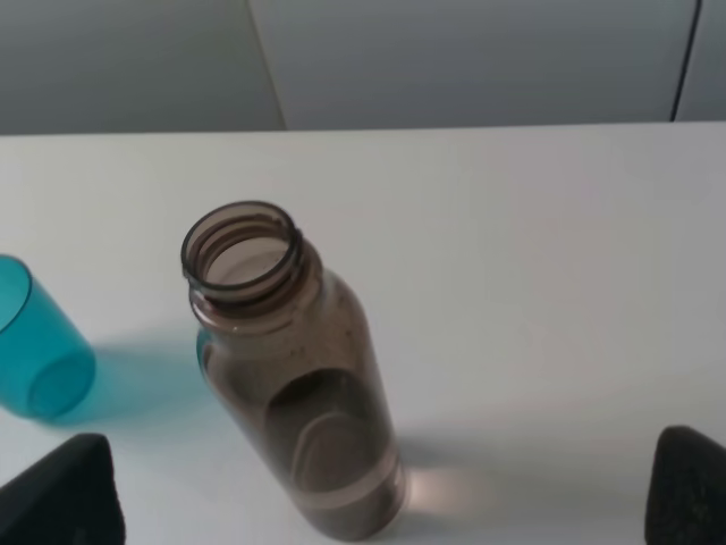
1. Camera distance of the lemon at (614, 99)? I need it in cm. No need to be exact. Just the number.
not in the image
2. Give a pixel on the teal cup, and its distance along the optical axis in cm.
(35, 352), 40 centimeters
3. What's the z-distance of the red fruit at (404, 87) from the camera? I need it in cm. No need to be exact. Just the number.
red fruit not visible
